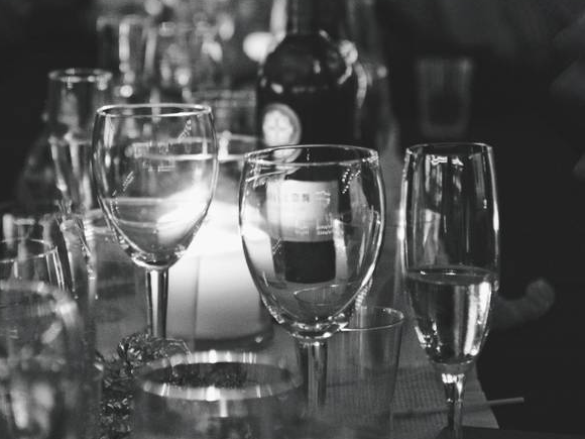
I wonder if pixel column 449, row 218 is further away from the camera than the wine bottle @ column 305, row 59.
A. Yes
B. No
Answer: B
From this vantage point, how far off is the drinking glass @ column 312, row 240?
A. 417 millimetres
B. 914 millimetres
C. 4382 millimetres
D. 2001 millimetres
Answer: B
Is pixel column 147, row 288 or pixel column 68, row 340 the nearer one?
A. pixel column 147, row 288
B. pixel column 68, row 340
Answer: B
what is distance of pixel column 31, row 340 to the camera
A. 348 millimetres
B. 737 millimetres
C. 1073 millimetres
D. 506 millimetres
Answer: B
